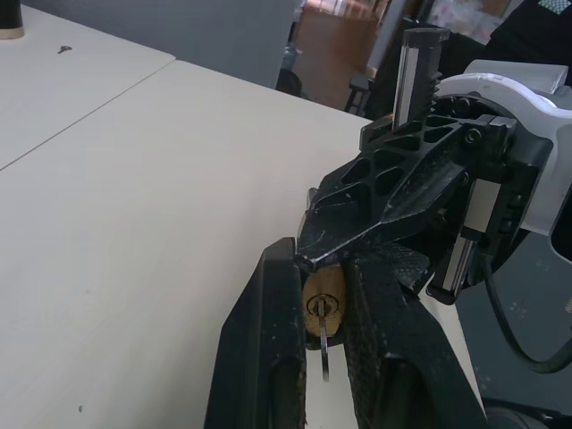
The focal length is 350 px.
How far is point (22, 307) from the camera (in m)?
0.198
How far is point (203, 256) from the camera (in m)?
0.264
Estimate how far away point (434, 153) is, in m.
0.100
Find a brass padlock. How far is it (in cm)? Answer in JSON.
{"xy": [323, 290], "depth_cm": 8.0}
